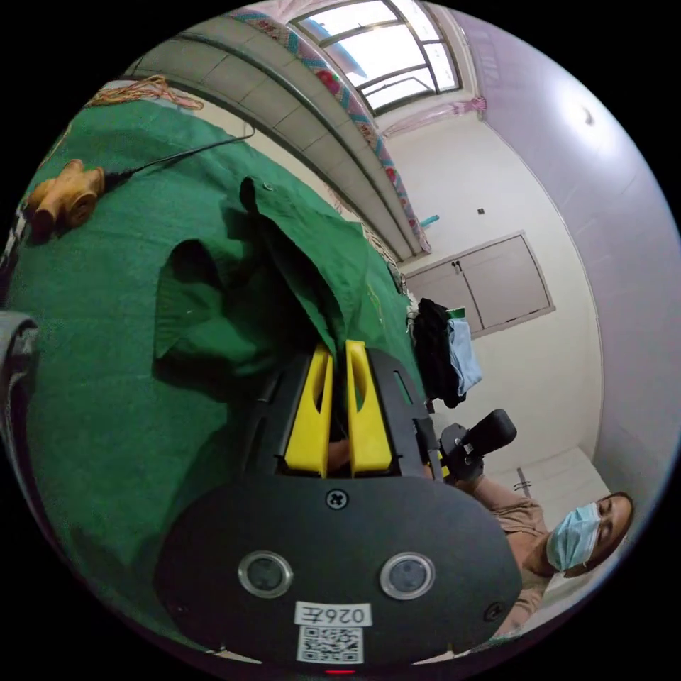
depth reading for pixel x=410, y=233: 77.7 inches.
distance camera to pixel x=226, y=297: 7.3 inches.
pixel x=256, y=267 camera distance: 7.6 inches.
pixel x=435, y=206 z distance from camera: 89.6 inches.
